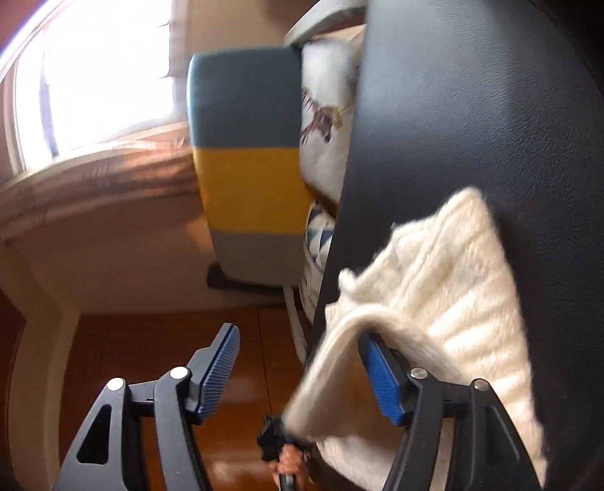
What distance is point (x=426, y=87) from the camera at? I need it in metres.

0.113 m or so.

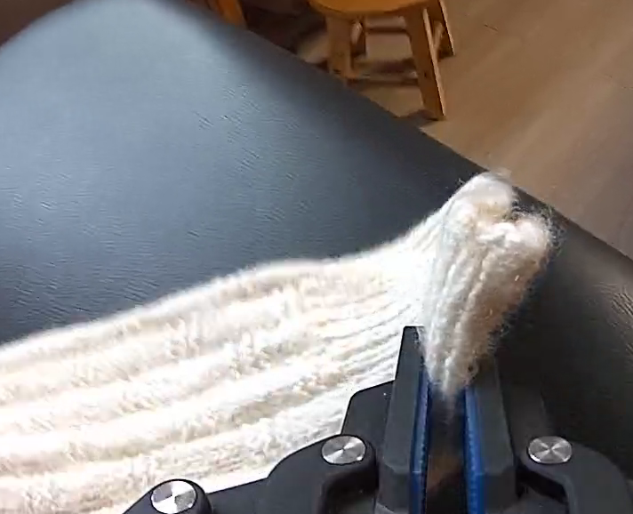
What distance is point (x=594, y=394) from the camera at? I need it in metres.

0.148 m or so.

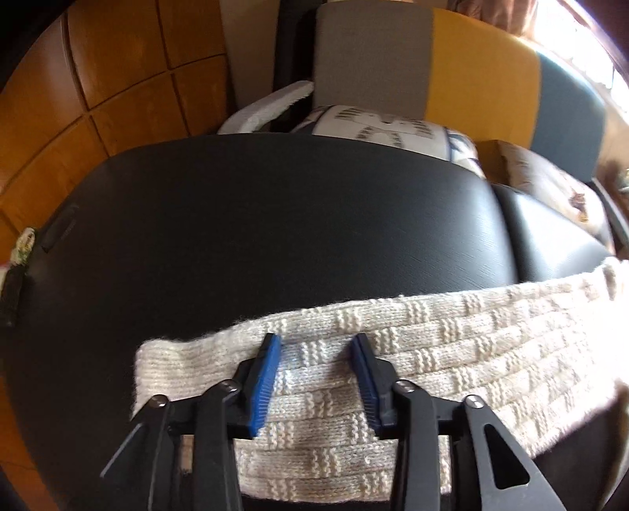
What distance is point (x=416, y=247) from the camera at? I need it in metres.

0.173 m or so.

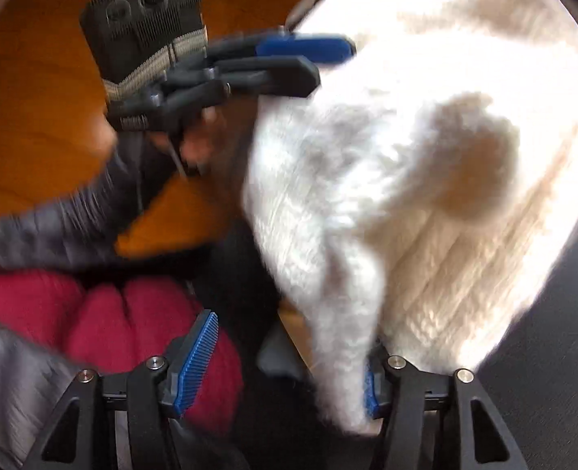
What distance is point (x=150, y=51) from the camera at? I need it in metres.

0.094 m or so.

